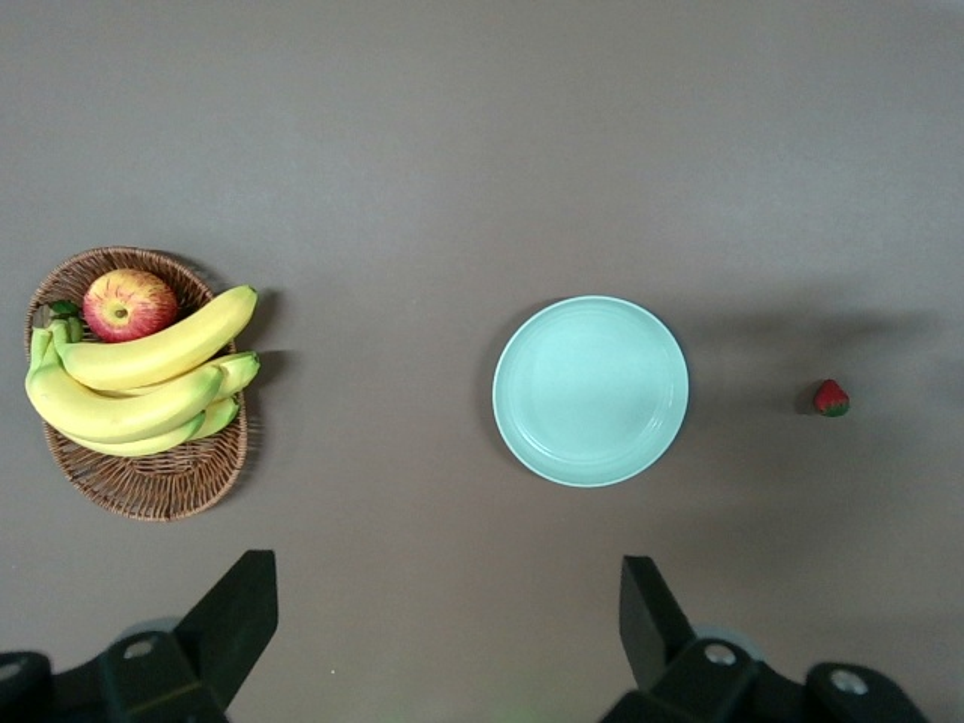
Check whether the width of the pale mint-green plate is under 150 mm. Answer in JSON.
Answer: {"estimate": false}
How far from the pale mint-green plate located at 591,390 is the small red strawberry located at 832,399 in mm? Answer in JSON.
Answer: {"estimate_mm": 246}
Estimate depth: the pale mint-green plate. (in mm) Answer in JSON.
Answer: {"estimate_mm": 609}
